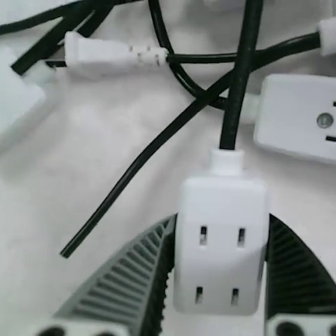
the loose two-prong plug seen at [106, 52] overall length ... 38 millimeters
